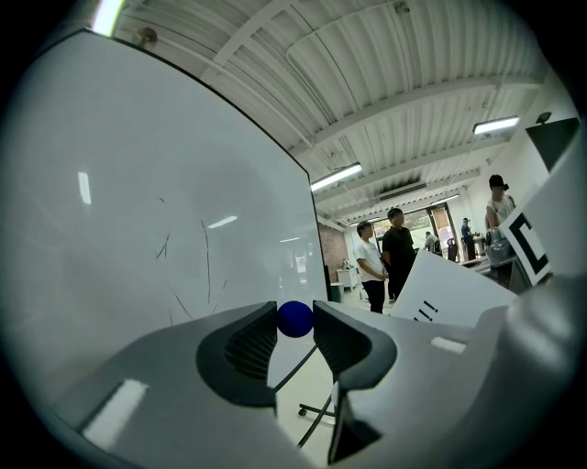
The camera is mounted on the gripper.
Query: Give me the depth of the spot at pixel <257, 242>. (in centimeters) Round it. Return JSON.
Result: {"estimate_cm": 33}
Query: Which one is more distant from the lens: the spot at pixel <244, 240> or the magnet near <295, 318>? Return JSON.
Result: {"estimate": "spot at pixel <244, 240>"}
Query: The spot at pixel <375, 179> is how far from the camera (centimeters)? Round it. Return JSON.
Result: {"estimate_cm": 270}
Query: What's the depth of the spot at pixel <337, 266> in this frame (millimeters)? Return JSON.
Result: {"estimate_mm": 4860}
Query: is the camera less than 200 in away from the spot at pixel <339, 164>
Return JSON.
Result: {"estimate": true}
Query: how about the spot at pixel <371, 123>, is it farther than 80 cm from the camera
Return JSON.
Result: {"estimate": true}
